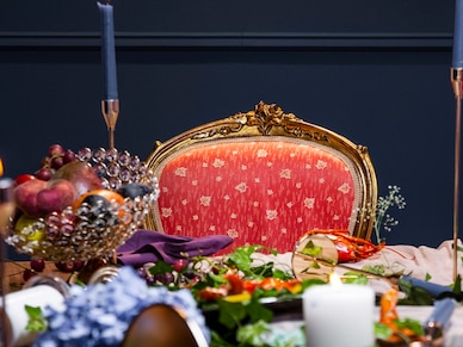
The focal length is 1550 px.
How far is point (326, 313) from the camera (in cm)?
147.2
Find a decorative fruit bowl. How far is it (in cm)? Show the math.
Pixel: (90, 212)
Edge pixels: (23, 253), (153, 173)
Span in the image = √((153 − 23)² + (253 − 173)²) = 153 px
Real span ≈ 20.1 cm
Distance from the camera = focal length × real span / span in the image = 1550 × 20.1 / 153 = 203.6 cm
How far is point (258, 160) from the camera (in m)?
3.122
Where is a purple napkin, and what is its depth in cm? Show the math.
Pixel: (167, 247)
Edge pixels: (117, 251), (233, 240)
Span in the image = √((233 − 117)² + (251 − 240)²) = 117 px
Real span ≈ 18.4 cm
Distance from the camera = focal length × real span / span in the image = 1550 × 18.4 / 117 = 243.8 cm
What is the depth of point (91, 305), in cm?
150.3
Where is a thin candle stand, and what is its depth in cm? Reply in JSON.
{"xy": [109, 63], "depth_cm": 226.5}
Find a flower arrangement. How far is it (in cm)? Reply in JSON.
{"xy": [96, 339], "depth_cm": 148.6}
